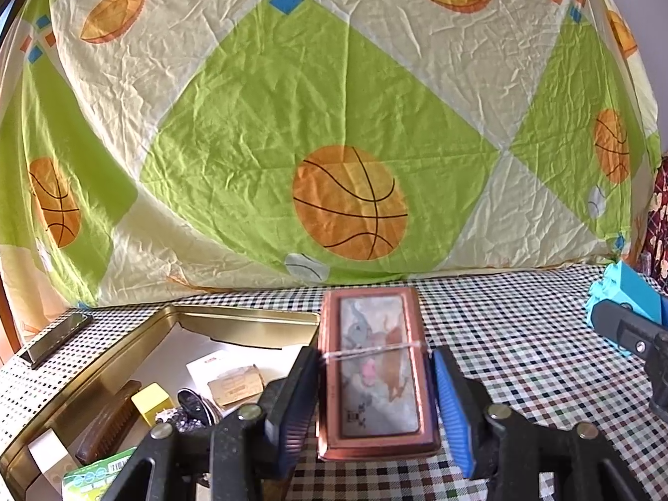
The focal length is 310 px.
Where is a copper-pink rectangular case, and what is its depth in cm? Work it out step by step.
Pixel: (376, 335)
Endpoints: (325, 376), (428, 372)
Size in pixels = √((428 - 325)² + (376 - 372)²) = 103 px
Actual size ≈ 3.8 cm
Distance from the camera = focal length × actual size / size in pixels = 310 × 3.8 / 103 = 11.4 cm
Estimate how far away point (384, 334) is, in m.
0.118
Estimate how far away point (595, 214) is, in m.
0.484
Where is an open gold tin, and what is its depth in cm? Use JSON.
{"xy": [244, 317], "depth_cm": 29.1}
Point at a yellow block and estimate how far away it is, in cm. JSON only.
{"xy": [151, 402], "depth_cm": 17.6}
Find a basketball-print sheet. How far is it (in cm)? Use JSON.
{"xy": [333, 110], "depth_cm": 34.9}
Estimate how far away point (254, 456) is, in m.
0.064
